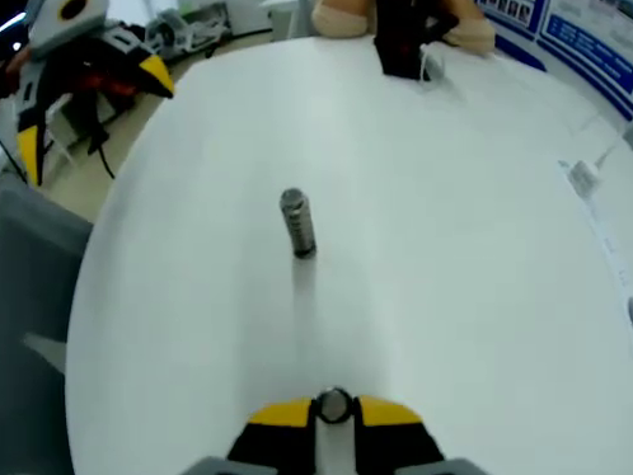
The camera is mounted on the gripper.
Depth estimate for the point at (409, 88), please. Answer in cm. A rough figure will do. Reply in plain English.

32 centimeters.

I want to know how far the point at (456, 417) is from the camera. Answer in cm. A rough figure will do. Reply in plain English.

Estimated at 12 centimeters.

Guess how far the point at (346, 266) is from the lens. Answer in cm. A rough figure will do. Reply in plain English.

Close to 18 centimeters.

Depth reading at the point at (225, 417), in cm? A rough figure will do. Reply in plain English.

About 13 centimeters from the camera.

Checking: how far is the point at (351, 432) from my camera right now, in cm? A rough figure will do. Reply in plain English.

The point at (351, 432) sits about 12 centimeters away.

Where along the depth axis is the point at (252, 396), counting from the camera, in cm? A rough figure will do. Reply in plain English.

The camera is 14 centimeters from the point at (252, 396).

